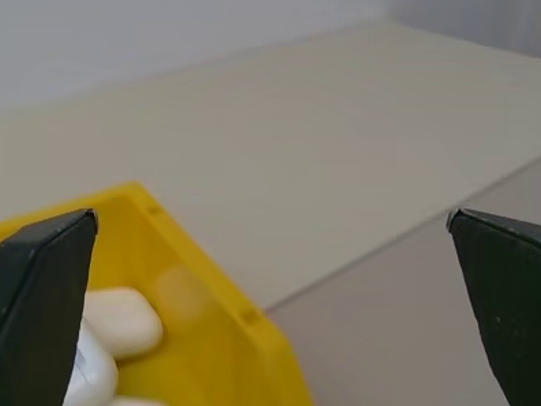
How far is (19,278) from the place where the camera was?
0.222ft

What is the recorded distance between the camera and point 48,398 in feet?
0.239

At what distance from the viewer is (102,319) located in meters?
0.251

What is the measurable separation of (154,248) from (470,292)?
0.181 m

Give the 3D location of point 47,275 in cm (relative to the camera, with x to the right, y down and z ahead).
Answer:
(-3.2, 1.0, 7.3)

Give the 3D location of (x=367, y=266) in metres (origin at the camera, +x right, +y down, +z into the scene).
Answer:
(0.061, 0.040, 0.348)

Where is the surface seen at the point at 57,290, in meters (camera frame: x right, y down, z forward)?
(-0.032, 0.013, 0.077)

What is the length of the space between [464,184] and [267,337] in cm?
30.3

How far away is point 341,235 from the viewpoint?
1.236ft

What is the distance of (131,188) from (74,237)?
19.2 cm

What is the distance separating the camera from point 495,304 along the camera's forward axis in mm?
91

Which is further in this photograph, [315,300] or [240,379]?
[315,300]

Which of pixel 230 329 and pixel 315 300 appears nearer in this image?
pixel 230 329

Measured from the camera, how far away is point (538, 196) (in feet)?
1.422

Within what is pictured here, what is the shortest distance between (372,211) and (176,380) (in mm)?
209

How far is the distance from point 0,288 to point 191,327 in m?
0.178

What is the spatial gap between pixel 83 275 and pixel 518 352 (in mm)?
71

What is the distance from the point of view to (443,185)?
442 millimetres

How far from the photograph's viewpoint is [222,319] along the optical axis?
0.209 m

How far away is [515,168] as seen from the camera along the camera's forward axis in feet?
1.553
